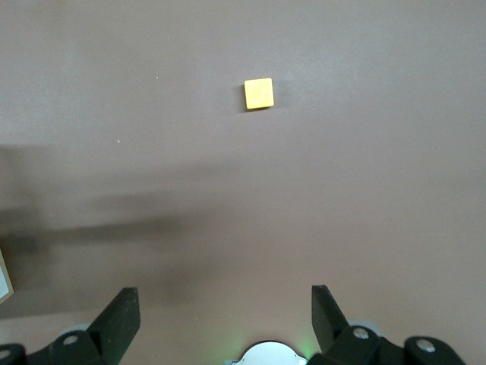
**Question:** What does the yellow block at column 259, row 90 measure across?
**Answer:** approx. 5.0 cm

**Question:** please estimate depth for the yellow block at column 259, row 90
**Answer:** approx. 53.3 cm

